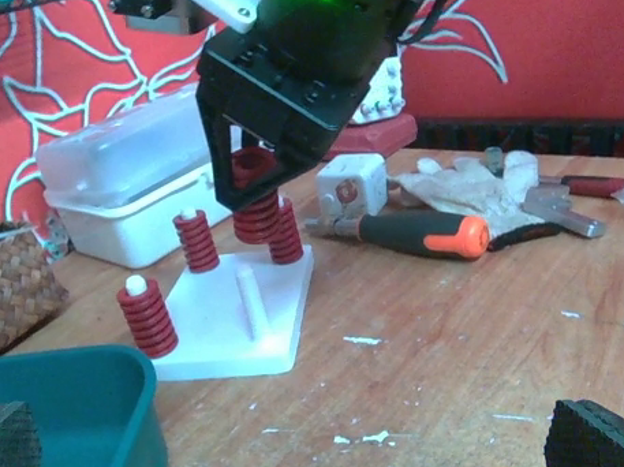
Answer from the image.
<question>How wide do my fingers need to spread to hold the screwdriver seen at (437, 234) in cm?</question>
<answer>3.4 cm</answer>
